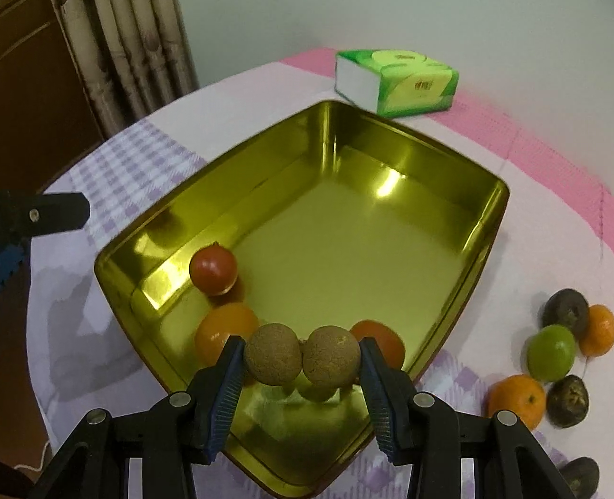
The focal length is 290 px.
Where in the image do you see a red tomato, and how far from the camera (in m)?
[212, 269], 0.165 m

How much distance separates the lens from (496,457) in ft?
0.16

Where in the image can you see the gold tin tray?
[497, 212]

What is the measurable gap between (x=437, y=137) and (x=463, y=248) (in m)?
0.16

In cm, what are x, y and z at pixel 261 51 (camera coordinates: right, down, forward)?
(-11.7, -53.0, 64.4)

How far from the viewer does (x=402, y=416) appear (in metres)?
0.07

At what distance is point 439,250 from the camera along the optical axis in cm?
19.9

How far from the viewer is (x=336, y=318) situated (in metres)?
0.17

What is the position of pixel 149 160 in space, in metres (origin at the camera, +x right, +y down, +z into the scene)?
(-0.174, -0.101, 0.282)

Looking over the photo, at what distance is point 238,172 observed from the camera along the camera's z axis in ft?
0.70

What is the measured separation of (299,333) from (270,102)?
0.975 ft

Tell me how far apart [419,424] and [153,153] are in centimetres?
34.3

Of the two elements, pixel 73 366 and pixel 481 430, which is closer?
pixel 481 430

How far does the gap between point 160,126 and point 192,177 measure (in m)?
0.22

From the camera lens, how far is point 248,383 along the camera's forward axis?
151mm

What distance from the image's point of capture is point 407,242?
0.20 m

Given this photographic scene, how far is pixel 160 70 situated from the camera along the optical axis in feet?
2.70

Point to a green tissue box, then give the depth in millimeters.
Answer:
(397,81), 271 millimeters

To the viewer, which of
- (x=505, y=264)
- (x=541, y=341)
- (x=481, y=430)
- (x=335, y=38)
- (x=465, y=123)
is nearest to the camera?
(x=481, y=430)

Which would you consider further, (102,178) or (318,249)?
(102,178)
